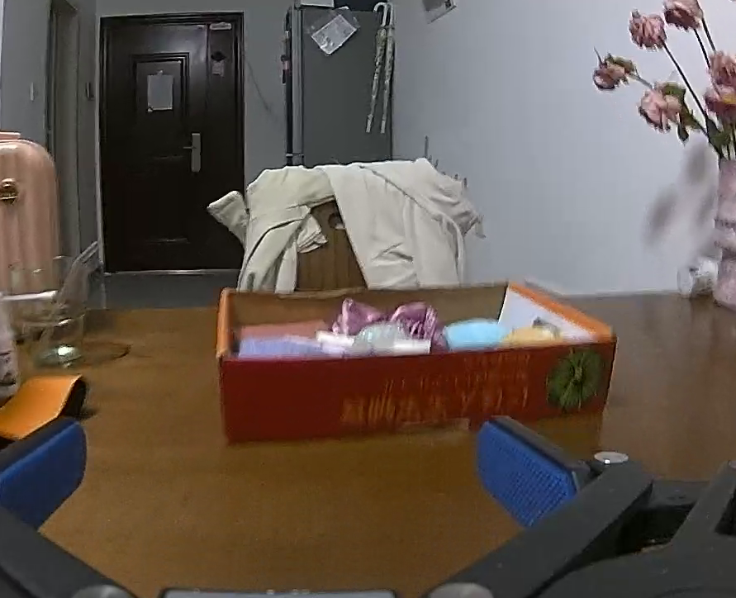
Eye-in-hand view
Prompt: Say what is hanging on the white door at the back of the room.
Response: The door is dark brown, not white; a pale sheet of paper is on it

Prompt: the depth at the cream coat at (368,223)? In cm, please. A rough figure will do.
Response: 140

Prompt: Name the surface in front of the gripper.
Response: A brown wooden table

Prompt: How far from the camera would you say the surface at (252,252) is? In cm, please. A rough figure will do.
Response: 136

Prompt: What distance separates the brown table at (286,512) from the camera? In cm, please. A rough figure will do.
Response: 36

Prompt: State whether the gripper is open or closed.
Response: Open

